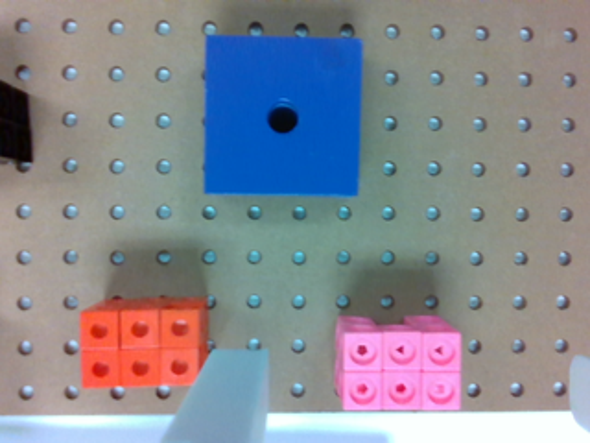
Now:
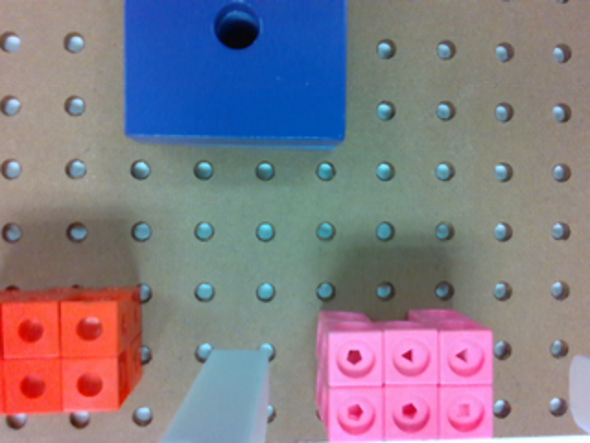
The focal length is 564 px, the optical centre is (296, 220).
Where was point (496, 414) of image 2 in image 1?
[470, 394]
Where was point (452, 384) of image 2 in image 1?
[431, 371]
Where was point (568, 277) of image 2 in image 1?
[526, 293]
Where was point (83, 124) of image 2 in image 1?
[169, 180]
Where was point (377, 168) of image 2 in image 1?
[382, 211]
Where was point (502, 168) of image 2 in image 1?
[476, 211]
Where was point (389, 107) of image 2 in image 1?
[392, 165]
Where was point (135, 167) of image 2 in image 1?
[205, 209]
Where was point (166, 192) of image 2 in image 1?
[227, 228]
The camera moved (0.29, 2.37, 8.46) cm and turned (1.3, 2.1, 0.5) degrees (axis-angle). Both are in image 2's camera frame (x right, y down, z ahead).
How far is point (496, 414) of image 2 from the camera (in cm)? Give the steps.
In image 1: (470, 394)
Lens distortion: small
With the camera's turn undone = (470, 394) rotated by (-1.3, -2.1, -0.5) degrees = (450, 405)
Disparity in x = 450 - 496 = -46 px
Pixels from centre = 450 - 296 = 154 px
Depth = (focal length × move right - pixels from centre × move ahead) / disparity = (564 × 0.29 - 154 × 8.46) / (-46) = (163.56 - 1302.84) / (-46) = -1139.28 / (-46) = 24.8 cm
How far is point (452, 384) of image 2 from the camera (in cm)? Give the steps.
In image 1: (431, 371)
Lens distortion: small
With the camera's turn undone = (431, 371) rotated by (-1.3, -2.1, -0.5) degrees = (411, 382)
Disparity in x = 411 - 452 = -41 px
Pixels from centre = 411 - 296 = 115 px
Depth = (focal length × move right - pixels from centre × move ahead) / disparity = (564 × 0.29 - 115 × 8.46) / (-41) = (163.56 - 972.9) / (-41) = -809.34 / (-41) = 19.7 cm
